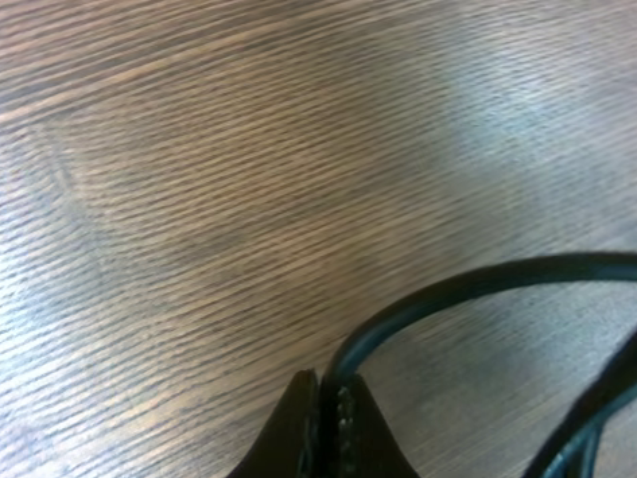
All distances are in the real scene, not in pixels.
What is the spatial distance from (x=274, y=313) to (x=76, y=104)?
8.1cm

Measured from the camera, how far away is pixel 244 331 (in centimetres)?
13.8

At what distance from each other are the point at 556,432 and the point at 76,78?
22.0 cm

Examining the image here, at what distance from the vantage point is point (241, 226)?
0.134 meters

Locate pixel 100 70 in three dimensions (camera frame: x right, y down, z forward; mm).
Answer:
(-58, -45, 118)

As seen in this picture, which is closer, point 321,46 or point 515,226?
point 321,46

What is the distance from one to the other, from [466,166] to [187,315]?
0.107 m

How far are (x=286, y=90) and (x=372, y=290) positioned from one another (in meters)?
0.071

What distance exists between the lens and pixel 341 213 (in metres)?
0.143

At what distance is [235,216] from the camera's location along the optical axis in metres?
0.133

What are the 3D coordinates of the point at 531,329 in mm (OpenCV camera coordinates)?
(86, 36, 173)

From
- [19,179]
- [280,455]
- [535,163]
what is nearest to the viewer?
[280,455]

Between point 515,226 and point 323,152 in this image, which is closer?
point 323,152

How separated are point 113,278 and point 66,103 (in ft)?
0.159

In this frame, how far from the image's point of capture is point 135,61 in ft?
0.394

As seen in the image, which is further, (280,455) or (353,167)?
(353,167)

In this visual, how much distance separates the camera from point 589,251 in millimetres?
177

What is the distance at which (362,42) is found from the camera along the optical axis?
13.8 cm

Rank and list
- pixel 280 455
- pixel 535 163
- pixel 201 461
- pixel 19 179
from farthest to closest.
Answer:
pixel 535 163, pixel 201 461, pixel 19 179, pixel 280 455

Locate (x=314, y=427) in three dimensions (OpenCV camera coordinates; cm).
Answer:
(-0.1, 3.3, 7.6)

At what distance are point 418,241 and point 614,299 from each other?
0.103 metres

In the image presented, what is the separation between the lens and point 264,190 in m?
0.135

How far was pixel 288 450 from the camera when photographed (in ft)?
0.203
